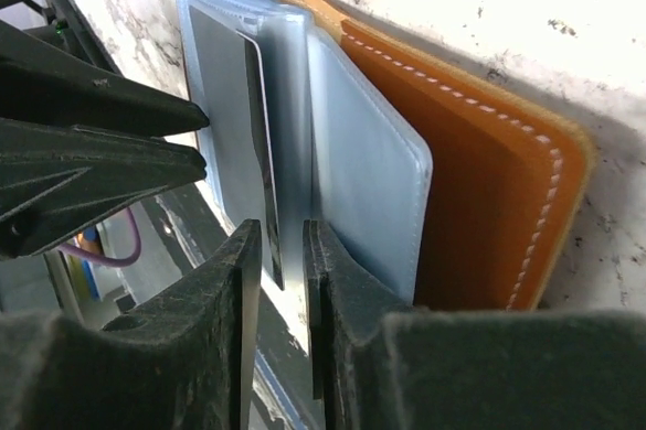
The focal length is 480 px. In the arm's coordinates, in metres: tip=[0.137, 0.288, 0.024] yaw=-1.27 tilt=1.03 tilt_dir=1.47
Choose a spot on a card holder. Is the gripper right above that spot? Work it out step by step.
Card holder: at (352, 160)
Going straight down, the gripper lands at: (284, 227)
Offset right in the picture ≈ 0.028 m
Offset up in the picture ≈ 0.036 m
Picture right, in the arm's axes = (cos(yaw), sin(yaw)) = (cos(-1.27), sin(-1.27)) = (0.296, -0.955)
Picture up, in the arm's axes = (-sin(yaw), cos(yaw)) = (0.955, 0.296)
Move = offset right × picture right + offset up × picture up = 0.028 × (0.296, -0.955) + 0.036 × (0.955, 0.296) = (0.043, -0.016) m
New position = tip + move = (0.137, 0.288) + (0.043, -0.016) = (0.180, 0.272) m
Distance to move = √(0.043² + (-0.016)²) = 0.046 m
Lined up (within 0.02 m)? 0.046 ≥ 0.02, so no
